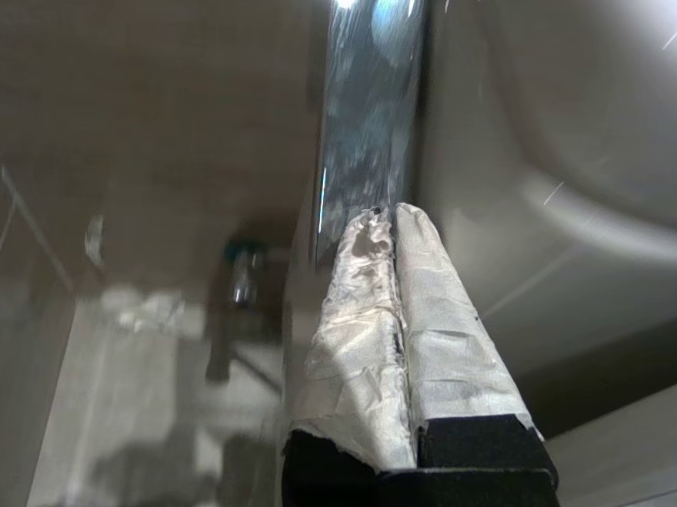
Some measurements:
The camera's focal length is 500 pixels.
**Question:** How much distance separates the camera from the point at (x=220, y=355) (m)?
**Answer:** approximately 0.742 m

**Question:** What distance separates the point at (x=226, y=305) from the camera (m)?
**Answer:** approximately 0.767 m

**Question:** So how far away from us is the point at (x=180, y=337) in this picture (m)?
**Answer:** approximately 0.739 m

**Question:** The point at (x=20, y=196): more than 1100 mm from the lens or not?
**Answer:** nope

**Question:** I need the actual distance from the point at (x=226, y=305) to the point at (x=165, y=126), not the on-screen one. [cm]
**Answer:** approximately 38.9 cm

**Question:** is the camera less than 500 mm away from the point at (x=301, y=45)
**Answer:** yep

